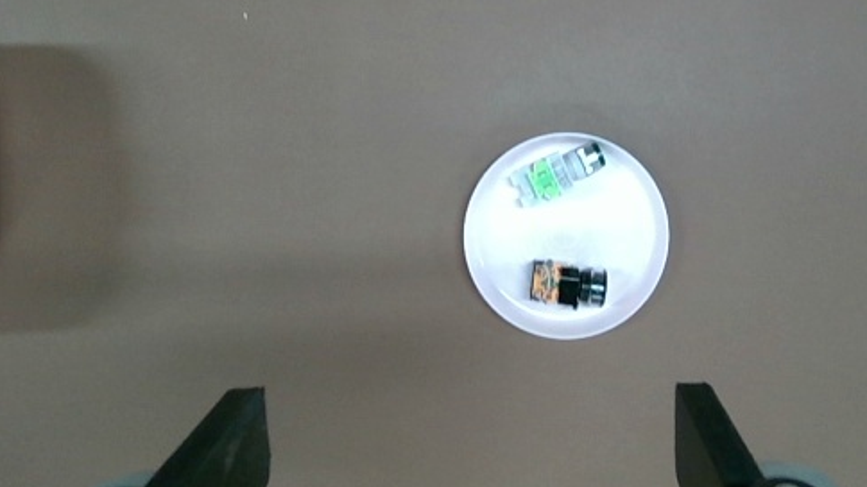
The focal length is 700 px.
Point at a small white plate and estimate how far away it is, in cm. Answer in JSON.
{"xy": [609, 219], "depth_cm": 63.6}
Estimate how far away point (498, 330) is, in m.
0.635
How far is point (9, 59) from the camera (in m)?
0.621
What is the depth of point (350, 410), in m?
0.629
